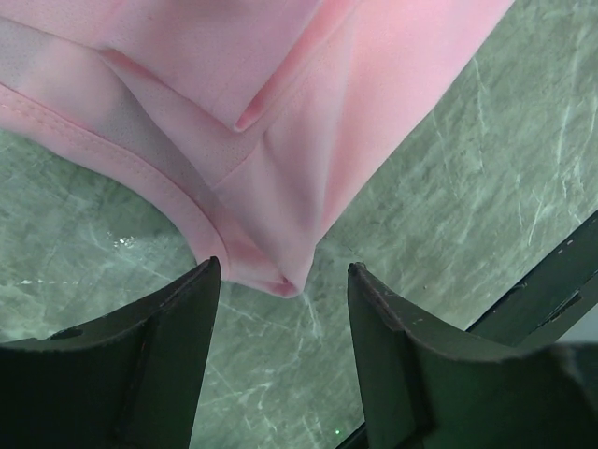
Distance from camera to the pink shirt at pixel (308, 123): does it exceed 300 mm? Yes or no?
no

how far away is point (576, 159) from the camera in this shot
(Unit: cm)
about 25.6 cm

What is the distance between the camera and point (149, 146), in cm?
about 14.3 cm

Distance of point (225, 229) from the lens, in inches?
about 6.6 in

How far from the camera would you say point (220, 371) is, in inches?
about 8.5 in

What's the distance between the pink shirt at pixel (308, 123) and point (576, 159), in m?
about 0.224 m

